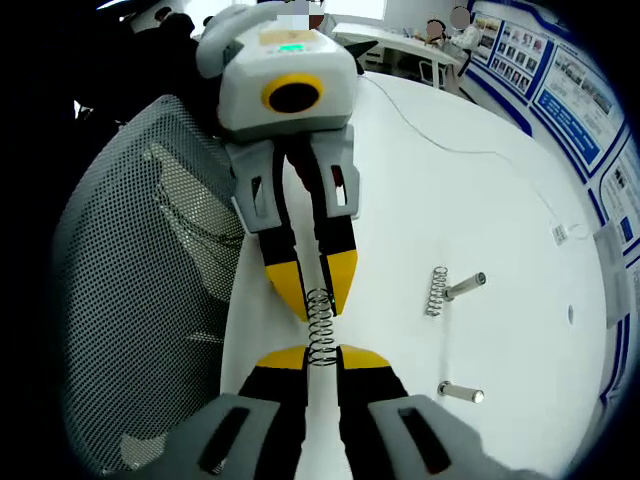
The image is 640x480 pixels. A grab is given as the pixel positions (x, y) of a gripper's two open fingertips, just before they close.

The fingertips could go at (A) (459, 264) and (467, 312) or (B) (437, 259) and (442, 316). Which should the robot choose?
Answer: A

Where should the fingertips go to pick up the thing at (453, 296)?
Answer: [[460, 261], [464, 315]]

